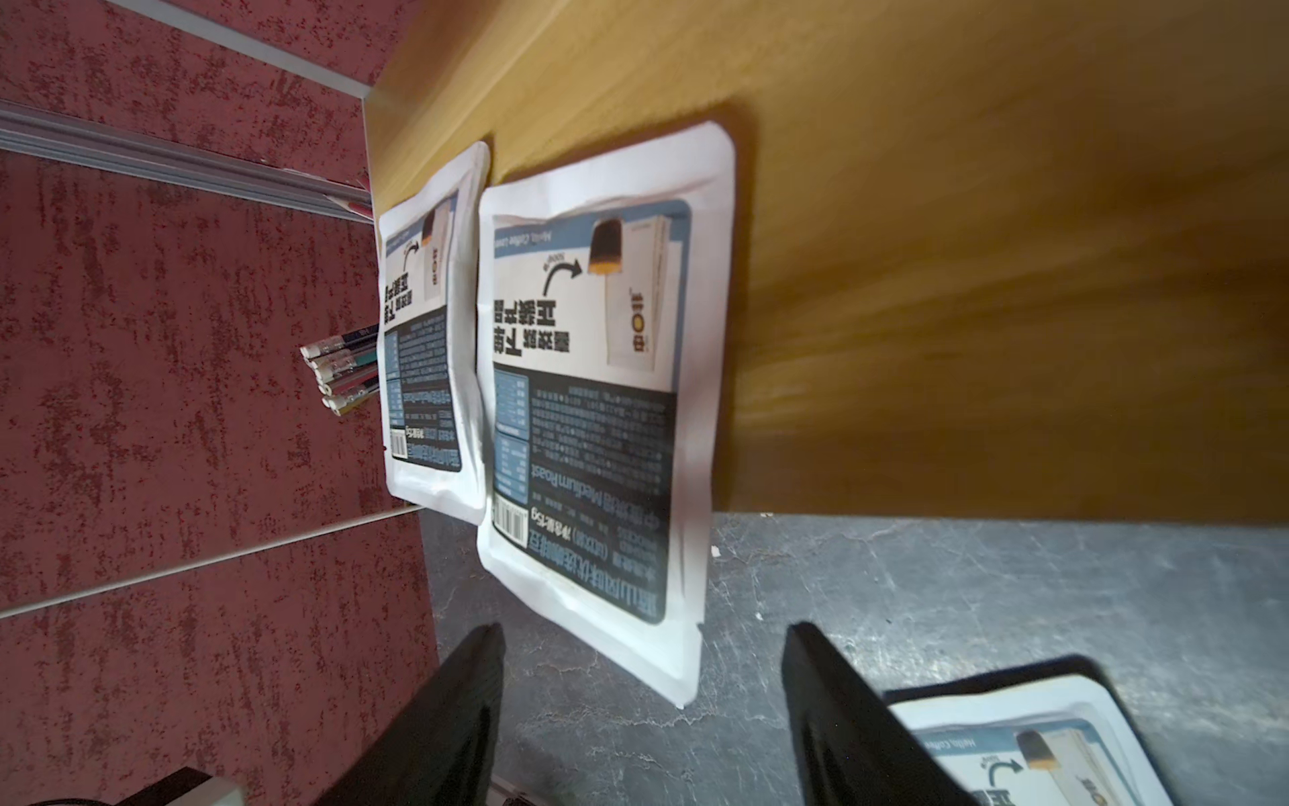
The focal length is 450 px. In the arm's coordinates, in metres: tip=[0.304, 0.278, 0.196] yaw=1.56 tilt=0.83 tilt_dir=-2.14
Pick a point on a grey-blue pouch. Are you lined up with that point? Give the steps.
Grey-blue pouch: at (593, 418)
Where the gripper would land if lowered vertically: (687, 620)
Error right in the image ≈ -0.029 m
Error up in the image ≈ 0.044 m
Image right, in the arm's axes = (cos(yaw), sin(yaw)) = (cos(1.56), sin(1.56)) = (0.011, 1.000)
Image up, in the arm's axes = (-sin(yaw), cos(yaw)) = (-1.000, 0.011)
Move = error right · image right + error up · image up = -0.029 · (0.011, 1.000) + 0.044 · (-1.000, 0.011) = (-0.044, -0.029) m
Target = tip + move = (0.304, 0.278) + (-0.044, -0.029) = (0.260, 0.249) m
Distance to move = √((-0.044)² + (-0.029)²) = 0.053 m
Lined up (within 0.02 m)? 0.053 ≥ 0.02, so no
